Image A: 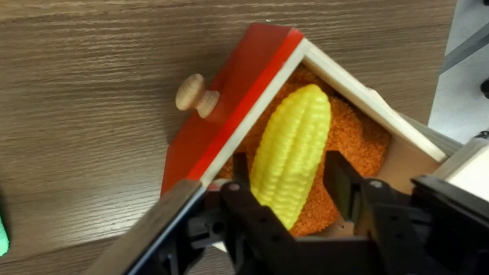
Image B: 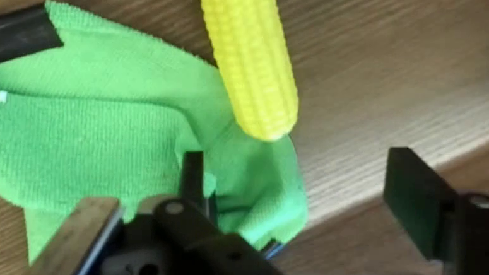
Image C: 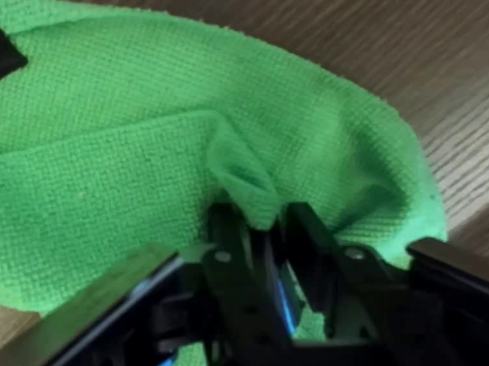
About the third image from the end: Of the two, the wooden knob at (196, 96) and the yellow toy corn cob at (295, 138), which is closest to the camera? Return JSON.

{"result": "yellow toy corn cob"}

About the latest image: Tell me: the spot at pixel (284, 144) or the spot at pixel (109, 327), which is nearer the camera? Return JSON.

{"result": "spot at pixel (109, 327)"}

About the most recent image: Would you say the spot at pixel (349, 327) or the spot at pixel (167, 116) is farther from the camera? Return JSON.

{"result": "spot at pixel (167, 116)"}

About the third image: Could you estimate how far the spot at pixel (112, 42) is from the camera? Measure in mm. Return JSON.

{"result_mm": 149}

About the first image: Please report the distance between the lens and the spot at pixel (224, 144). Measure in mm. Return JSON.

{"result_mm": 152}

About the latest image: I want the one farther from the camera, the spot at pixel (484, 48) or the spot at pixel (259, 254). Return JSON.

{"result": "spot at pixel (484, 48)"}

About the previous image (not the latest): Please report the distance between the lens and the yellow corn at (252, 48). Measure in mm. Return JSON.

{"result_mm": 209}

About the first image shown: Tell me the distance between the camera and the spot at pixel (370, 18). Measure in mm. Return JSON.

{"result_mm": 251}

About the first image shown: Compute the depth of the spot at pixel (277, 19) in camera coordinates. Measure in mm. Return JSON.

{"result_mm": 236}

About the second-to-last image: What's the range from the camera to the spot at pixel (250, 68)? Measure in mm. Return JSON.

{"result_mm": 214}

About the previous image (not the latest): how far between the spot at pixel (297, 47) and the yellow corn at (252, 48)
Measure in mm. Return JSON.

{"result_mm": 46}

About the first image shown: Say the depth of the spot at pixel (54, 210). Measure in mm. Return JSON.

{"result_mm": 264}

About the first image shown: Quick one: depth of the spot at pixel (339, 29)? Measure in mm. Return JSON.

{"result_mm": 250}

